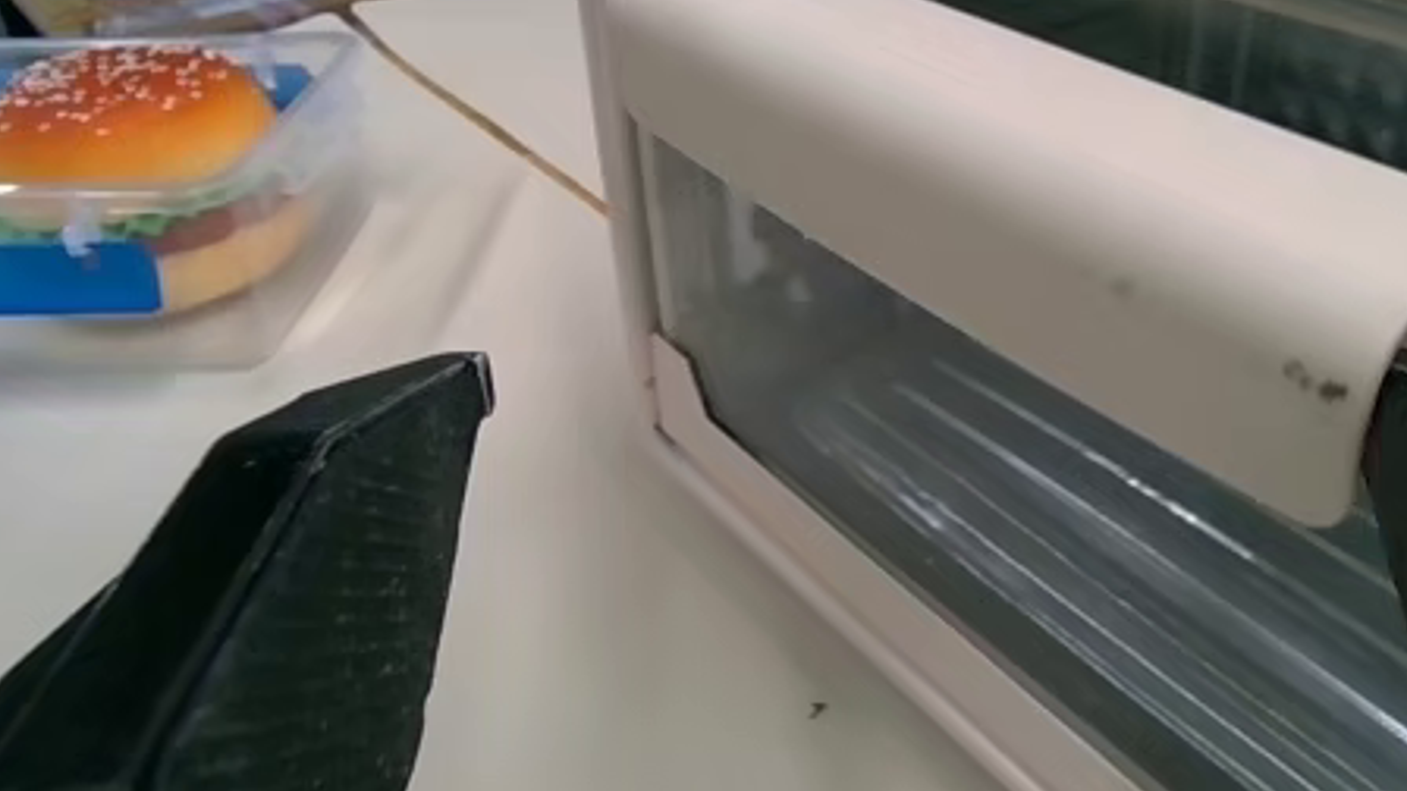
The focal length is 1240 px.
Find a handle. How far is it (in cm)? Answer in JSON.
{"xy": [1037, 208], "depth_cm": 12.6}
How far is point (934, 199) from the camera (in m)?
0.140
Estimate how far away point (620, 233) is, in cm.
27.5
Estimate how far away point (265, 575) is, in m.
0.066
